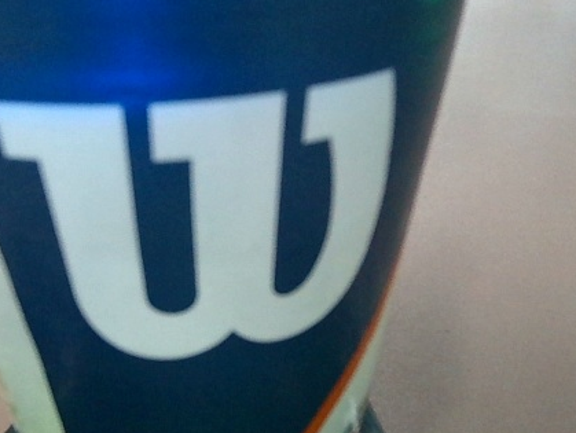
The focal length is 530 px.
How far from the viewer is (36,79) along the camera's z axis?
0.157 ft

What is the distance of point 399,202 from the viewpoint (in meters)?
0.074

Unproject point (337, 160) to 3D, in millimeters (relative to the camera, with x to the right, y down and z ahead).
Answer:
(5, -6, 61)

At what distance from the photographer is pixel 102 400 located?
2.75 inches

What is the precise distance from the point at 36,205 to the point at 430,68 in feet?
0.158

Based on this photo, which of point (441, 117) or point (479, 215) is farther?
point (441, 117)

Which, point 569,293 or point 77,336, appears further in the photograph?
point 569,293

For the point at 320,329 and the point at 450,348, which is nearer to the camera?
the point at 320,329

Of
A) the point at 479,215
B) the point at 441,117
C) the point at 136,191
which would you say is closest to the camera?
the point at 136,191

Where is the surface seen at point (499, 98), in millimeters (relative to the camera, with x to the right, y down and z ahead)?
(186, -104, 491)

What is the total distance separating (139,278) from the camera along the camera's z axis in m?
0.059

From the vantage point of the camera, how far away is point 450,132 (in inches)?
17.34

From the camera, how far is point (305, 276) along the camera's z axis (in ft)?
0.219

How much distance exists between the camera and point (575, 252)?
32.8cm

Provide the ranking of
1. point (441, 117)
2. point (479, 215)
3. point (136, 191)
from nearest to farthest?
point (136, 191)
point (479, 215)
point (441, 117)

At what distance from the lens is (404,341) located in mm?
271

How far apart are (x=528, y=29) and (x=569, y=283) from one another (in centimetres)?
42.4

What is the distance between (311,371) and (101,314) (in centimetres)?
3.2

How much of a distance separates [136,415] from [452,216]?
1.016 ft

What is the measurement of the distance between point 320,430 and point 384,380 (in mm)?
174

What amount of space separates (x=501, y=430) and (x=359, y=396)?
16.6cm

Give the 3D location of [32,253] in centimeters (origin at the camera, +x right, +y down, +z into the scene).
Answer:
(-2.9, 0.4, 5.8)

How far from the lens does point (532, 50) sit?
1.904 feet
